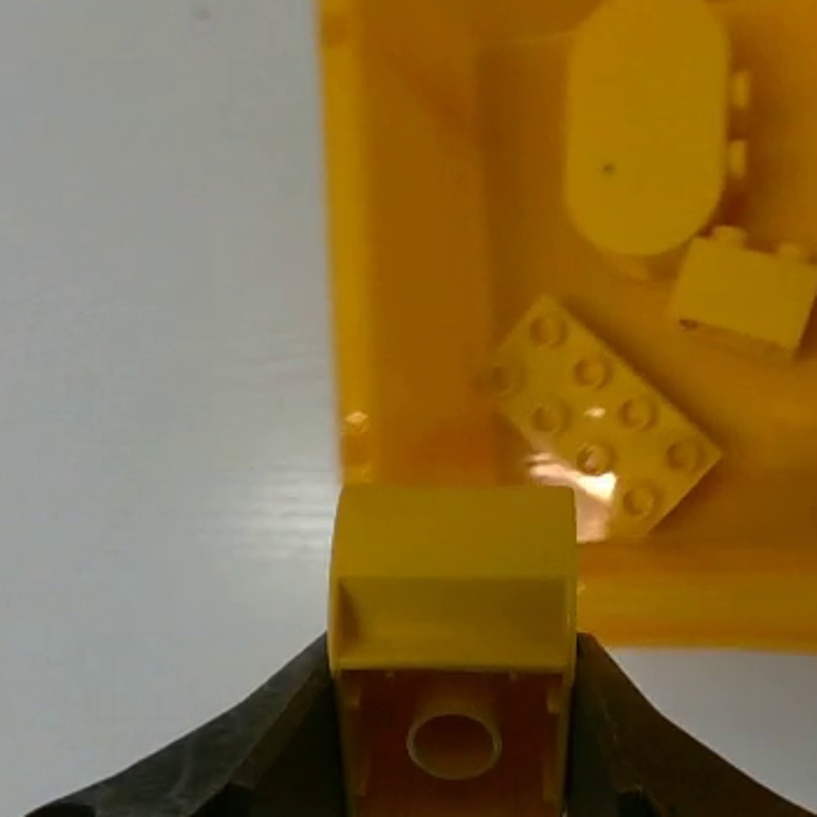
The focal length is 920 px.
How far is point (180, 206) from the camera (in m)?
0.289
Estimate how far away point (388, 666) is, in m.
0.116
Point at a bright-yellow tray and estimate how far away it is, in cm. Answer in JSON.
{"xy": [755, 612], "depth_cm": 21.3}
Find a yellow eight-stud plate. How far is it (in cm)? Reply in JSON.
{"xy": [603, 414], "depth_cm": 23.6}
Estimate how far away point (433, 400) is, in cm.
21.9
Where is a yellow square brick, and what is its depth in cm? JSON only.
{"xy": [454, 694], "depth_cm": 12.2}
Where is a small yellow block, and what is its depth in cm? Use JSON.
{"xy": [750, 292], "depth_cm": 21.3}
